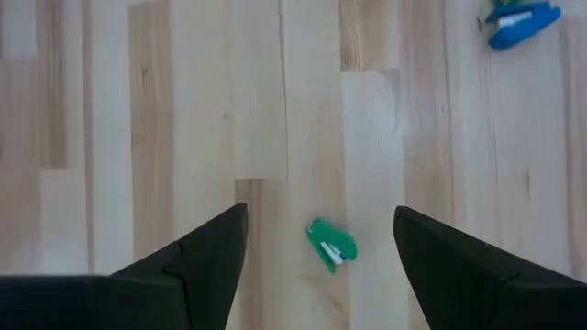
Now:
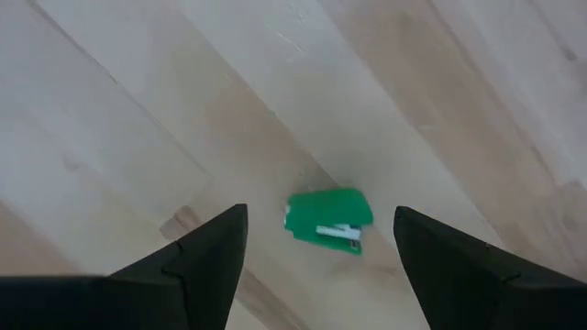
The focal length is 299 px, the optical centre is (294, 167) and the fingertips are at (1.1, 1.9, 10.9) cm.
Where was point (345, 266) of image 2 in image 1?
[318, 279]
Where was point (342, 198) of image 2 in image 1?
[344, 236]
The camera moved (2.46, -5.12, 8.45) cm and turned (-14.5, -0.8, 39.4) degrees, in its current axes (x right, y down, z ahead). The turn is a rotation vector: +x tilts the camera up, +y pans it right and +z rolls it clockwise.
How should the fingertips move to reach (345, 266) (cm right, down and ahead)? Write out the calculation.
In image 1: (318, 279)
Lens distortion: small
Corrected for the turn = (318, 279) rotated by (14.5, 0.8, -39.4) degrees = (359, 165)
Shift in y = 165 - 266 = -101 px
Pixels from centre = 165 - 167 = -2 px
Depth = (focal length × move down - pixels from centre × move ahead) / shift = (299 × (-5.12) - (-2) × 8.45) / (-101) = (-1530.88 - (-16.9)) / (-101) = -1513.98 / (-101) = 15.0 cm
Right of the camera = (x - centre x) × depth / focal length = (345 - 294) × 15.0 / 299 = 2.6 cm
Down from the camera = (y - centre y) × depth / focal length = (266 - 167) × 15.0 / 299 = 5.0 cm
Offset = (right, down, depth) - fingertips = (2.6, 5.0, 15.0) - (1.1, 1.9, 10.9) = (1.5, 3.1, 4.1) cm
Would closing now pinch that exact spot? no
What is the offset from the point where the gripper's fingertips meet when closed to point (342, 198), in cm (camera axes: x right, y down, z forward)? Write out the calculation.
In image 1: (344, 236)
Lens distortion: small
Corrected for the turn = (344, 236) rotated by (14.5, 0.8, -39.4) degrees = (355, 117)
Shift in y = 117 - 198 = -81 px
Pixels from centre = 117 - 167 = -50 px
Depth = (focal length × move down - pixels from centre × move ahead) / shift = (299 × (-5.12) - (-50) × 8.45) / (-81) = (-1530.88 - (-422.5)) / (-81) = -1108.38 / (-81) = 13.7 cm
Right of the camera = (x - centre x) × depth / focal length = (342 - 294) × 13.7 / 299 = 2.2 cm
Down from the camera = (y - centre y) × depth / focal length = (198 - 167) × 13.7 / 299 = 1.4 cm
Offset = (right, down, depth) - fingertips = (2.2, 1.4, 13.7) - (1.1, 1.9, 10.9) = (1.1, -0.5, 2.8) cm
Would closing now pinch that exact spot? no
